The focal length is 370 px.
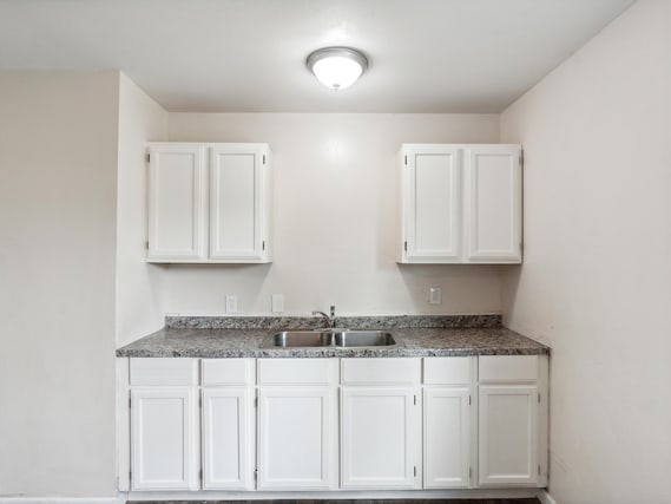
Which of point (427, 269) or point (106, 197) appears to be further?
point (427, 269)

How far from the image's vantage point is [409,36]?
168 cm

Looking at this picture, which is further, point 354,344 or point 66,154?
point 354,344

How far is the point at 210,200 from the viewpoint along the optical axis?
232cm

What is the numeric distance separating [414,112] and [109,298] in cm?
230

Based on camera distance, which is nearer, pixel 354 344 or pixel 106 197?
pixel 106 197

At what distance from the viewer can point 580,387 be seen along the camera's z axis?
1.78 metres

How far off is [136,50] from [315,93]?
39.2 inches

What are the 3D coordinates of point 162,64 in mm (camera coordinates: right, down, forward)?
(-932, -1008, 1973)

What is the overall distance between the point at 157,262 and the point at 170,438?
104 centimetres

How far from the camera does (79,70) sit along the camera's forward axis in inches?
80.2

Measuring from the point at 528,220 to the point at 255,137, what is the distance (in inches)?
76.6

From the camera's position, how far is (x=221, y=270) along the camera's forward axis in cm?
265

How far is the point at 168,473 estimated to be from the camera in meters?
2.03

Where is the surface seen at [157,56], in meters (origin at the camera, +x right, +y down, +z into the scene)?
(-0.92, -1.01, 1.89)

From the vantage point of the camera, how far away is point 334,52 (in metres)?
1.78

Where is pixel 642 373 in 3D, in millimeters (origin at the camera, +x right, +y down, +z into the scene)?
(1196, 474, 1416)

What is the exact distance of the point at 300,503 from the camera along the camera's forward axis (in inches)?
81.6

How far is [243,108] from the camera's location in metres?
2.57

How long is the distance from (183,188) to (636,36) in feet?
7.79

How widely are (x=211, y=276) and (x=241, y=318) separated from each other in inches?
14.5
